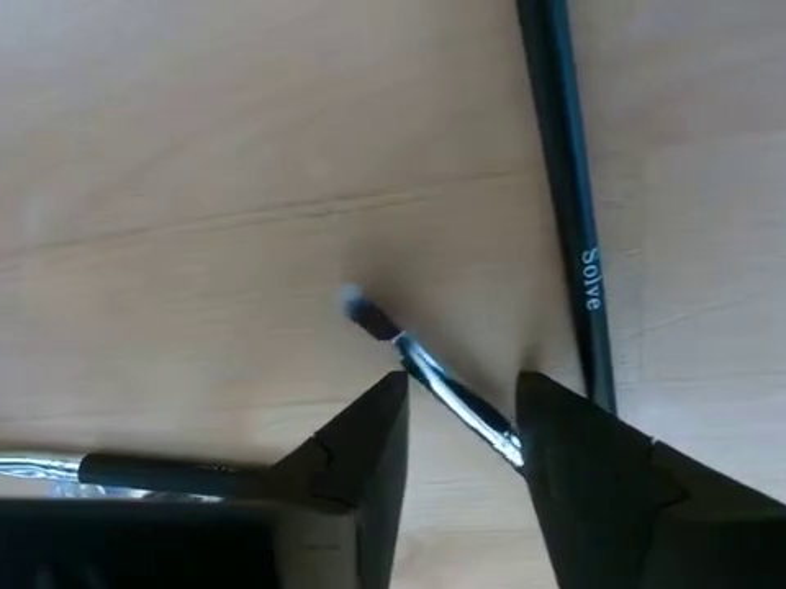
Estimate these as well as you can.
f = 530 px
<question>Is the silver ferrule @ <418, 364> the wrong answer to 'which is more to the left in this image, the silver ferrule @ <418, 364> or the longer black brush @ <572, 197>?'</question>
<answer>no</answer>
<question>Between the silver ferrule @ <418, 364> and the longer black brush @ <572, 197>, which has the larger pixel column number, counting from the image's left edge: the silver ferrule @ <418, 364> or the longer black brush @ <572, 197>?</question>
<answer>the longer black brush</answer>
